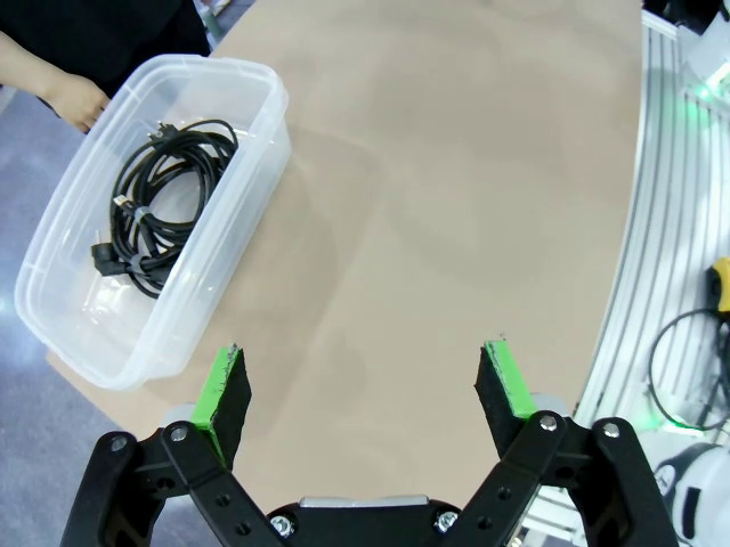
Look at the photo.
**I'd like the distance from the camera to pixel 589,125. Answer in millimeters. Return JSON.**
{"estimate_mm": 426}

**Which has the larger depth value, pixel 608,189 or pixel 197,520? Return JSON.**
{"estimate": "pixel 197,520"}

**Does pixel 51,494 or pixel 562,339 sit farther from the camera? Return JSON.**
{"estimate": "pixel 51,494"}

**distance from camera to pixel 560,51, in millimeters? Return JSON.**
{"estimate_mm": 459}

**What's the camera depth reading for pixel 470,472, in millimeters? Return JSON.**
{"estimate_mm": 352}

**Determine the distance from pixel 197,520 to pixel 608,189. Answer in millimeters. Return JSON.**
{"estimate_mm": 1489}

